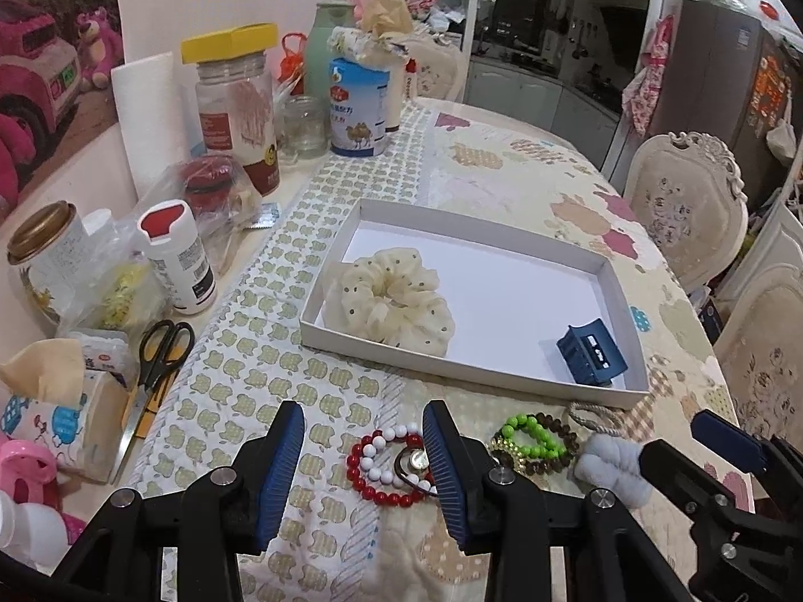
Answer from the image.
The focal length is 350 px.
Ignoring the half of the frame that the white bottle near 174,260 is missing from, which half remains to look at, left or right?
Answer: left
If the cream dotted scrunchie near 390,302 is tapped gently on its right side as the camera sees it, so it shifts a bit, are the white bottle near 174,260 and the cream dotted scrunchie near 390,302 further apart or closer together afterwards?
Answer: closer together
